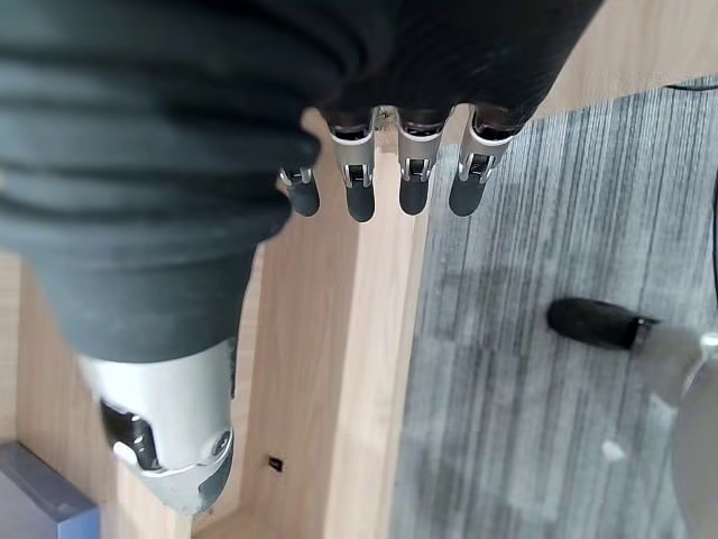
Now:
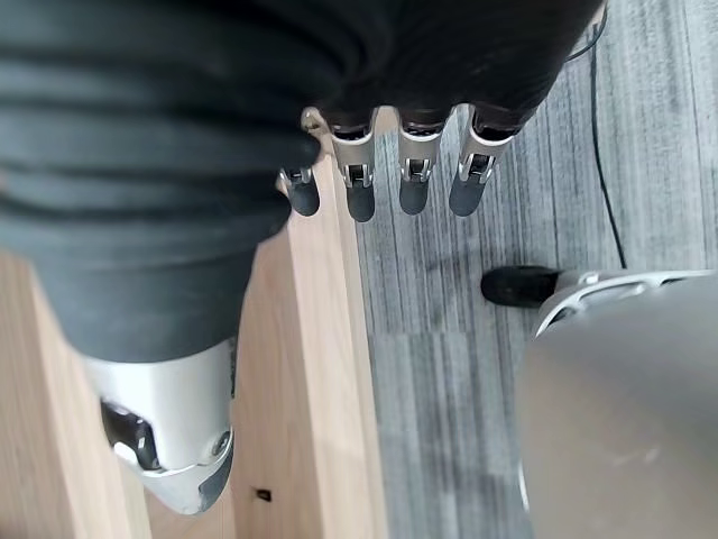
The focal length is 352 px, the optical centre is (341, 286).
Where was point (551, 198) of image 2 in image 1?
[649, 237]
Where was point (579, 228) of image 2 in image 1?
[673, 276]
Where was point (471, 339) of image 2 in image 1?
[523, 364]
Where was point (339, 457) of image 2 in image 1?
[358, 447]
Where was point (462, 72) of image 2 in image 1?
on the gripper
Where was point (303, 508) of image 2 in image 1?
[310, 486]
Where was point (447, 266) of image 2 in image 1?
[515, 284]
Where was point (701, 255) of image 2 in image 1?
out of view
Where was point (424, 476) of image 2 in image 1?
[439, 488]
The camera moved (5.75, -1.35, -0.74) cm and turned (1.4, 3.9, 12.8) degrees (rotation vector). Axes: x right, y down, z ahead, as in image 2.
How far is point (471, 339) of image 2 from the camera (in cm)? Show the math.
Same point in image 1: (523, 364)
Lens distortion: small
Without the rotation = (523, 364) rotated by (-1.4, -3.9, -12.8) degrees = (508, 332)
Disparity in x = 508 - 471 = 37 px
Pixels from centre = 508 - 341 = 167 px
Depth = (focal length * move right - pixels from centre * move ahead) / disparity = (352 * 5.75 - 167 * (-0.74)) / 37 = (2024 - (-123.58)) / 37 = 2147.58 / 37 = 58.0 cm
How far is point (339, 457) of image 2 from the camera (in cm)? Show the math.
Same point in image 1: (358, 447)
Lens distortion: small
Without the rotation = (358, 447) rotated by (-1.4, -3.9, -12.8) degrees = (371, 452)
Disparity in x = 371 - 339 = 32 px
Pixels from centre = 371 - 341 = 30 px
Depth = (focal length * move right - pixels from centre * move ahead) / disparity = (352 * 5.75 - 30 * (-0.74)) / 32 = (2024 - (-22.2)) / 32 = 2046.2 / 32 = 63.9 cm
